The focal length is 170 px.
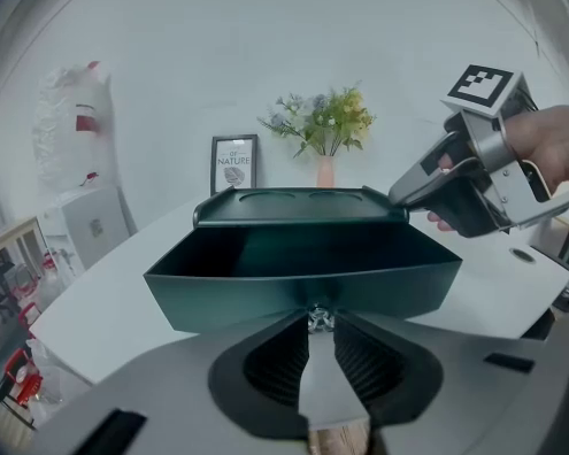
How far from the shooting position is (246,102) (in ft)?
1.64

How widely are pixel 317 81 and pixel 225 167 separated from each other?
1.358 ft

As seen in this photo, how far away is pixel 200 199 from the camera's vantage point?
550 millimetres

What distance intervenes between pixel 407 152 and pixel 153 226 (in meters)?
0.83

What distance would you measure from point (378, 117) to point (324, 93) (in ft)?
0.68

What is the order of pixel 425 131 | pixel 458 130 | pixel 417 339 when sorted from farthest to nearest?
pixel 425 131, pixel 458 130, pixel 417 339

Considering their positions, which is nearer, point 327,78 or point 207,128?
point 327,78

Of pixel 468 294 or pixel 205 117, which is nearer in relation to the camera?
pixel 468 294

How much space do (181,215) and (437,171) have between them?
19.95 inches

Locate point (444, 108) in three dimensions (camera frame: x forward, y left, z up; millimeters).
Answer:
(429, -619, 490)

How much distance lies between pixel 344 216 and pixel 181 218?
15.30 inches

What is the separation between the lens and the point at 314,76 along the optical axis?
0.45 meters

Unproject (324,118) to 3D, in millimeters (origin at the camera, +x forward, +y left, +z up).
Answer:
(378, -92, 270)

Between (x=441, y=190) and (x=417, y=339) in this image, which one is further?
(x=441, y=190)

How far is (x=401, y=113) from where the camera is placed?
0.47 m

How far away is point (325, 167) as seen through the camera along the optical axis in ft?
1.61

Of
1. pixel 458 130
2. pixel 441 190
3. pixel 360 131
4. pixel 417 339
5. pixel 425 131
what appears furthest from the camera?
pixel 425 131

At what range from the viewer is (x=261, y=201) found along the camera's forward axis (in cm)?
23.1

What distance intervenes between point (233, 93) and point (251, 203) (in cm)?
50.3

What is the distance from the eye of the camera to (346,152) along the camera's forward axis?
1.795ft

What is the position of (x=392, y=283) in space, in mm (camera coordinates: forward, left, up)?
(107, -77, -42)

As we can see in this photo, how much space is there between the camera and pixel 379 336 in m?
0.06

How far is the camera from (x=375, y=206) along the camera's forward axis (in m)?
0.21
